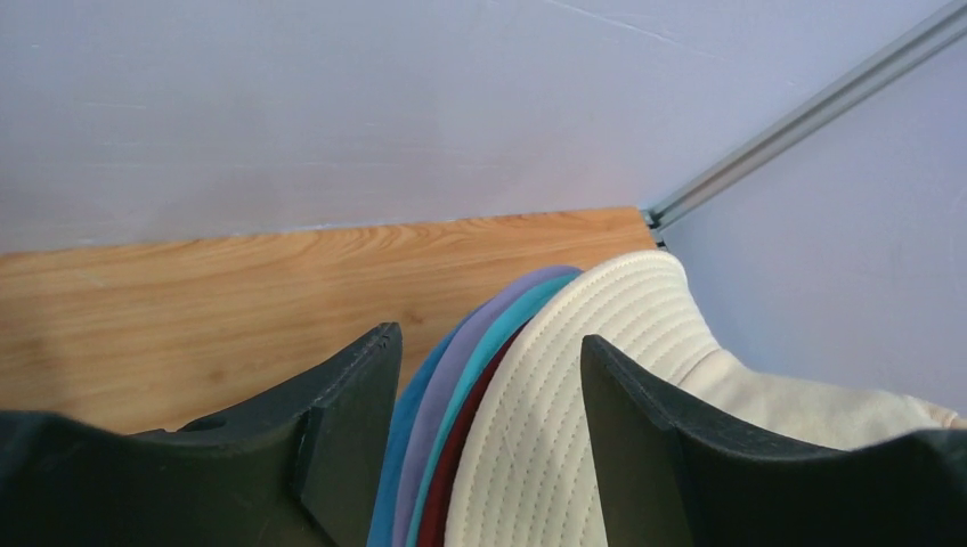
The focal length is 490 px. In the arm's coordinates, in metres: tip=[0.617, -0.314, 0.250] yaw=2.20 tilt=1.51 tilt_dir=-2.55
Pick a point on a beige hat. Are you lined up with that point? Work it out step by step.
Beige hat: at (630, 296)
Going straight down, the gripper lands at: (304, 486)
Gap right in the picture ~ 0.090 m
Gap up in the picture ~ 0.061 m
Picture right, in the arm's axes = (cos(yaw), sin(yaw)) = (cos(2.20), sin(2.20)) = (-0.589, 0.808)
Picture up, in the arm's axes = (-sin(yaw), cos(yaw)) = (-0.808, -0.589)
Move = gap right * picture right + gap up * picture up = 0.090 * (-0.589, 0.808) + 0.061 * (-0.808, -0.589) = (-0.102, 0.037) m
Goal = tip + move = (0.617, -0.314) + (-0.102, 0.037) = (0.515, -0.277) m
Distance to move = sqrt((-0.102)**2 + 0.037**2) = 0.109 m
Lined up (within 0.02 m)? 0.109 >= 0.02, so no
